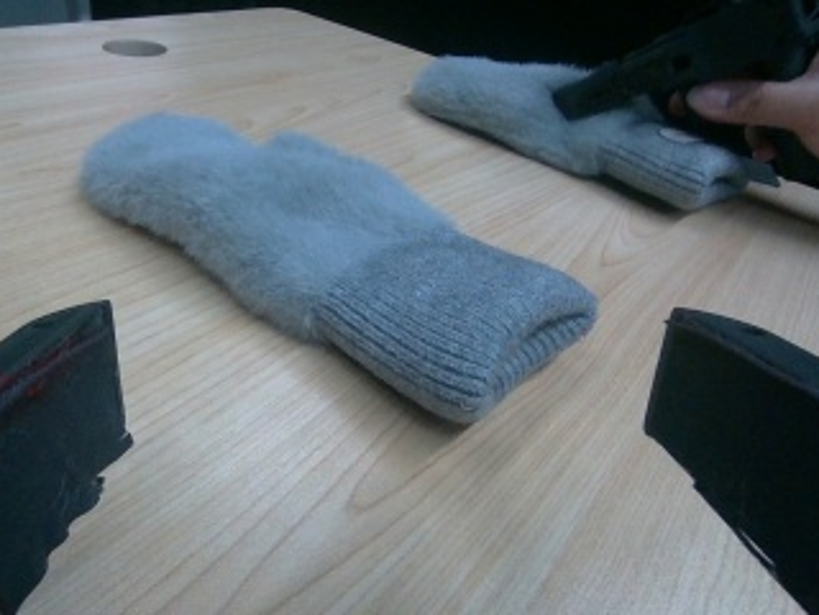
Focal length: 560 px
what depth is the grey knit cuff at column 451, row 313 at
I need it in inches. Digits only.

6.6

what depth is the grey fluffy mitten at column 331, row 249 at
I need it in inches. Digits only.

8.1

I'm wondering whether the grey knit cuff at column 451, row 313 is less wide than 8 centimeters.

yes

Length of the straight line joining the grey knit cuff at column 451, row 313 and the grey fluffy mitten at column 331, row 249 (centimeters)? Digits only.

5.7

